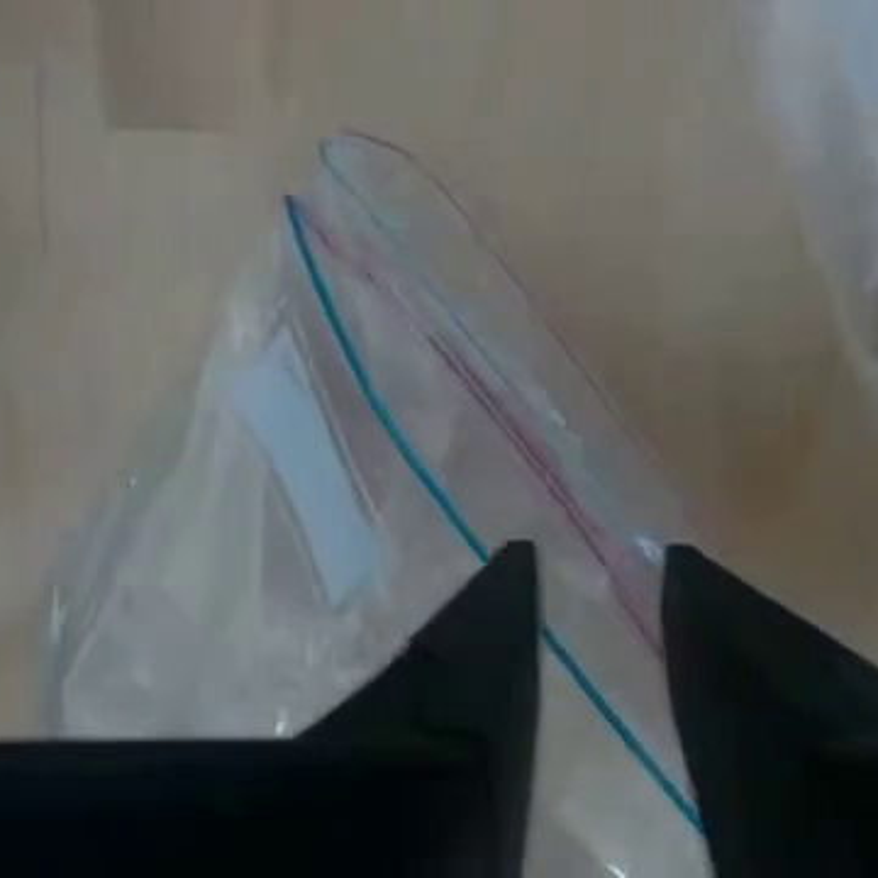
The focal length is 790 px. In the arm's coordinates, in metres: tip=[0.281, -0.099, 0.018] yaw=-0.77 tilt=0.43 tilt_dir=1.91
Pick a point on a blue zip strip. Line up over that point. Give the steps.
Blue zip strip: at (293, 208)
Where the gripper would land: (630, 536)
Gap right in the image ≈ -0.065 m
Gap up in the image ≈ 0.054 m
Image right, in the arm's axes = (cos(yaw), sin(yaw)) = (cos(-0.77), sin(-0.77)) = (0.718, -0.696)
Image up, in the arm's axes = (-sin(yaw), cos(yaw)) = (0.696, 0.718)
Move = gap right × image right + gap up × image up = -0.065 × (0.718, -0.696) + 0.054 × (0.696, 0.718) = (-0.009, 0.084) m
Goal = tip + move = (0.281, -0.099) + (-0.009, 0.084) = (0.272, -0.015) m
Length of the move = √((-0.009)² + 0.084²) = 0.084 m
Lined up already (within 0.02 m)? 0.084 ≥ 0.02, so no
